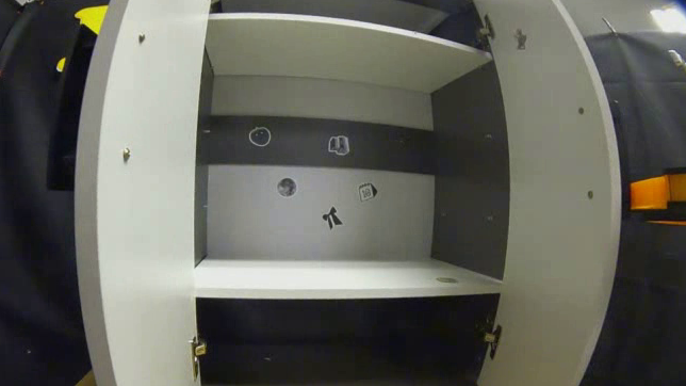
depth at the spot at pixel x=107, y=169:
0.154 m
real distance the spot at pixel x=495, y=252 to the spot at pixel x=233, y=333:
0.517 m
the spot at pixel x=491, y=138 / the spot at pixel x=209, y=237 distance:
0.578 m
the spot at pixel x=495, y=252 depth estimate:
0.532 m
